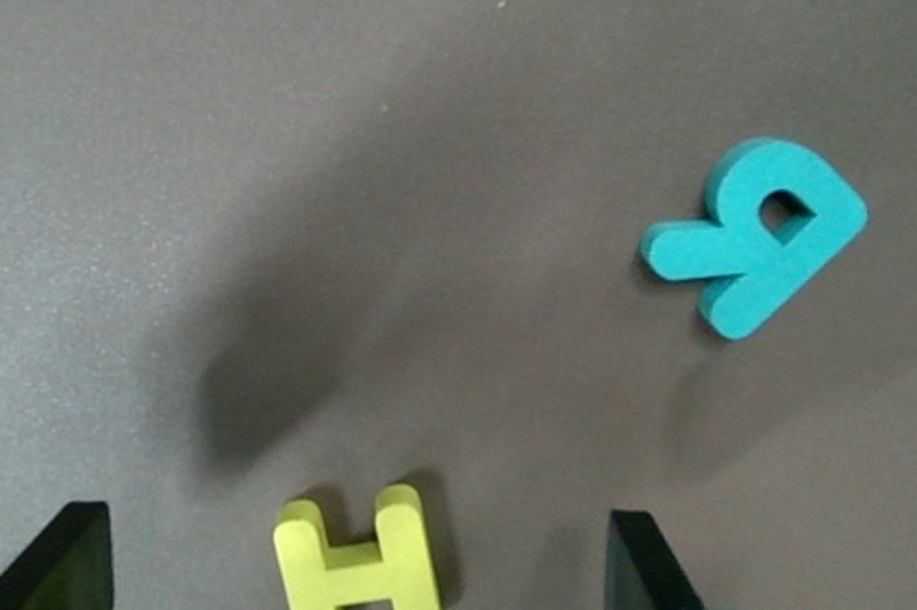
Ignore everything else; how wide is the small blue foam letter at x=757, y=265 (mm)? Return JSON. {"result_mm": 29}
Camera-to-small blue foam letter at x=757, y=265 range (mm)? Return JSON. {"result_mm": 150}
